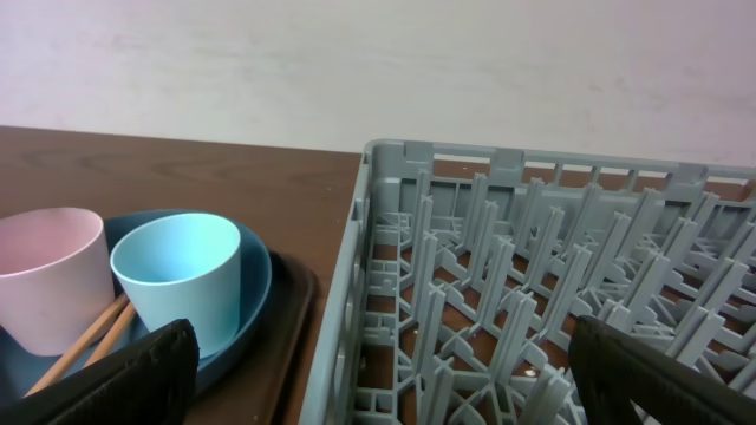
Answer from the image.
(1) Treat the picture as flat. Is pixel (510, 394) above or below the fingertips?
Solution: below
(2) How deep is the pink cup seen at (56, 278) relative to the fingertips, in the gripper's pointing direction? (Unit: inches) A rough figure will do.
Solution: ~5in
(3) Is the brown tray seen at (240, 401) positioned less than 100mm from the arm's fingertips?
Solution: no
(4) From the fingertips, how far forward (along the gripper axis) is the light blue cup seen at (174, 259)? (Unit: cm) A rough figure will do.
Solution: ~17cm
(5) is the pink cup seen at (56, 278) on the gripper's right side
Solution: no
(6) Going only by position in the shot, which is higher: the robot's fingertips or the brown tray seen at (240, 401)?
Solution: the robot's fingertips
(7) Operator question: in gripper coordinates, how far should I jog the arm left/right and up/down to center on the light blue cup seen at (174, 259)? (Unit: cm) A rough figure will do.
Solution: 15cm to the left; 8cm down
